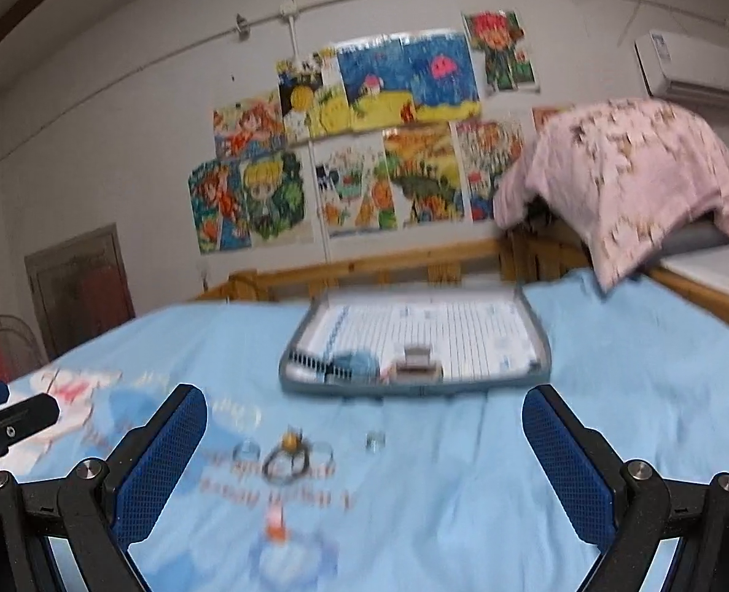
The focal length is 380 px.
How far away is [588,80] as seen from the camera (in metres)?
1.147

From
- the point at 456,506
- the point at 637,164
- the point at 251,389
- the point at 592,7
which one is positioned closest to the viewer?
the point at 456,506

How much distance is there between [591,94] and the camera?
116.1cm

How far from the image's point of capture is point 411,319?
620 millimetres

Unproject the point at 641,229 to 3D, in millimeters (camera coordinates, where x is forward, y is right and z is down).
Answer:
(507, 468, -106)

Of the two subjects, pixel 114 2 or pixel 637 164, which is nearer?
pixel 637 164

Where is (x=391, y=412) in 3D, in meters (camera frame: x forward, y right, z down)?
(0.427, 0.032, 0.136)

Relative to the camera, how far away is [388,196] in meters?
1.357

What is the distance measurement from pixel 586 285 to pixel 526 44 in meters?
1.149

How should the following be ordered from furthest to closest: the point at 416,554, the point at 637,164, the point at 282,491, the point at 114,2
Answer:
the point at 114,2 → the point at 637,164 → the point at 282,491 → the point at 416,554

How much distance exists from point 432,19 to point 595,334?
1.335m

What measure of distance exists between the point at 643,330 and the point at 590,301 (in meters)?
0.149

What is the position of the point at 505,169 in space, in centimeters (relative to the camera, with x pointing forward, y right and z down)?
(128.5, 52.8, -46.6)

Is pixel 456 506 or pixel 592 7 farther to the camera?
pixel 592 7

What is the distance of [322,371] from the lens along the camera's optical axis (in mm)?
445

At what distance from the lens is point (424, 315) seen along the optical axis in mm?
627

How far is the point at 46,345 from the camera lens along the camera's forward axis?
176.7 centimetres

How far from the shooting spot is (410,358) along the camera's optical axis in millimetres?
471

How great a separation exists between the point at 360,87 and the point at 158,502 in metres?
1.454

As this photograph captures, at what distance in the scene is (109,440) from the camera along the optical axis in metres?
0.334

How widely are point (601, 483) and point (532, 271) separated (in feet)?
4.292

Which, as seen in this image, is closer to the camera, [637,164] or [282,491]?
[282,491]

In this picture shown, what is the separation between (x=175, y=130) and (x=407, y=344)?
1.433m
